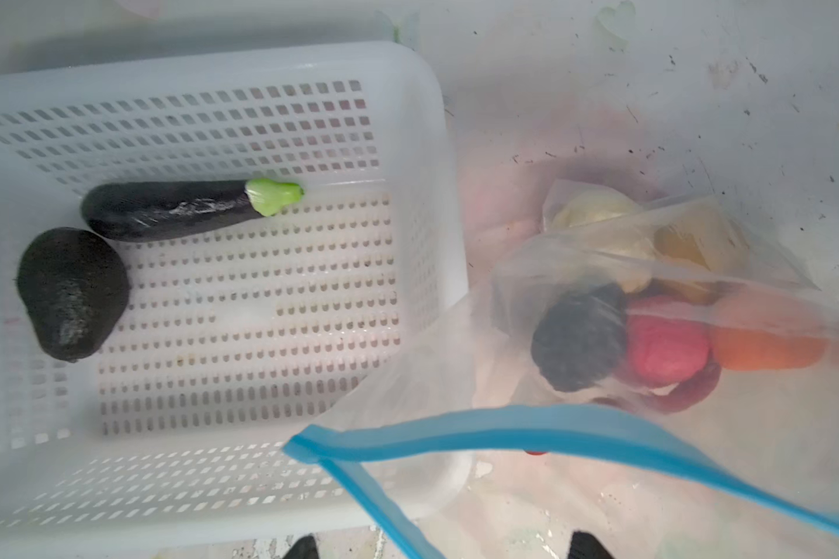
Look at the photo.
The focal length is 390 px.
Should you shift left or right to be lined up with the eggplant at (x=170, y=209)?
Left.
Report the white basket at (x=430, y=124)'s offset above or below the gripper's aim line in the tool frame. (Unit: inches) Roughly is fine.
Up: 3 in.
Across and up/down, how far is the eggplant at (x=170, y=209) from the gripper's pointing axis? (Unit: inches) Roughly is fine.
Left: 8 in, up: 1 in.
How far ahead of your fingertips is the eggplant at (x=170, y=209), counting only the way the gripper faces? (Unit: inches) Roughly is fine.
Around 10 in.
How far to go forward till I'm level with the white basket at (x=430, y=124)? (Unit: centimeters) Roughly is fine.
Around 20 cm.
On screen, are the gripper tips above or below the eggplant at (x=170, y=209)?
Below.
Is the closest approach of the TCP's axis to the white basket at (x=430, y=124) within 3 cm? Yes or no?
No.
